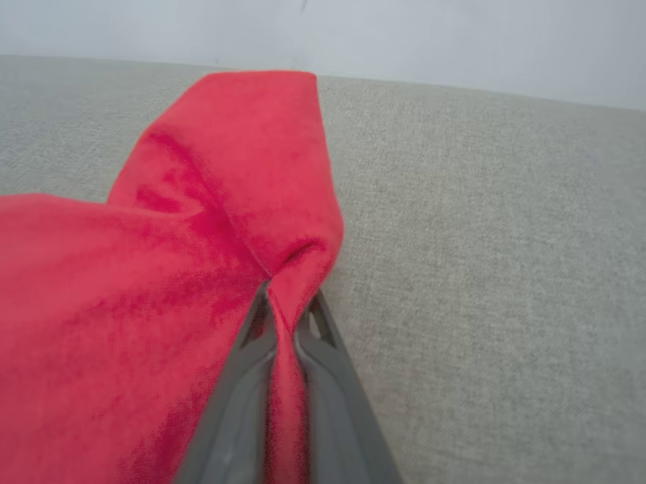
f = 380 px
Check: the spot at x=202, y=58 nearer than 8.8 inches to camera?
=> nope
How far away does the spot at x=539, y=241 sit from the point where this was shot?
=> 7 inches
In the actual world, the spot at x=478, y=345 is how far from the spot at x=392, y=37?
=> 16 inches
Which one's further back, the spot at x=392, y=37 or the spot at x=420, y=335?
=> the spot at x=392, y=37
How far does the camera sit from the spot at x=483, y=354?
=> 5 inches
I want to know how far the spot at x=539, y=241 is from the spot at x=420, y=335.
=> 3 inches
